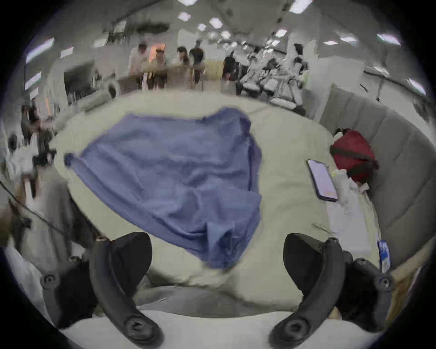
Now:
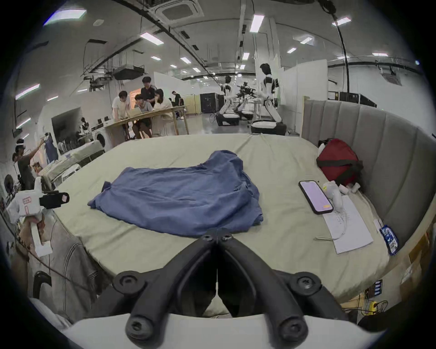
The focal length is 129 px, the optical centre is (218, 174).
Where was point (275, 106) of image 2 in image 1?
[299, 87]
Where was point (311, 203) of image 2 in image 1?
[315, 185]
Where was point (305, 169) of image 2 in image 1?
[317, 150]
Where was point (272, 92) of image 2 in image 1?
[300, 73]
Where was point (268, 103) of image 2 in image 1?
[293, 83]
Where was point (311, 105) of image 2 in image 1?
[337, 93]
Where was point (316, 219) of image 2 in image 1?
[318, 203]
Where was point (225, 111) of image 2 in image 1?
[246, 81]
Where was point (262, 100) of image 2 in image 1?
[287, 79]
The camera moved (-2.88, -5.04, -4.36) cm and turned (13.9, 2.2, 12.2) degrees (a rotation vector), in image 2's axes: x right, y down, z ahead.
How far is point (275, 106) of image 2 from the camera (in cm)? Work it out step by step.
Same point in image 1: (299, 87)
Lens distortion: too large to triangulate
Estimated depth ≈ 218.6 cm
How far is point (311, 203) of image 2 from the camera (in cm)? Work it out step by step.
Same point in image 1: (315, 185)
Lens distortion: too large to triangulate
Estimated depth ≈ 32.9 cm
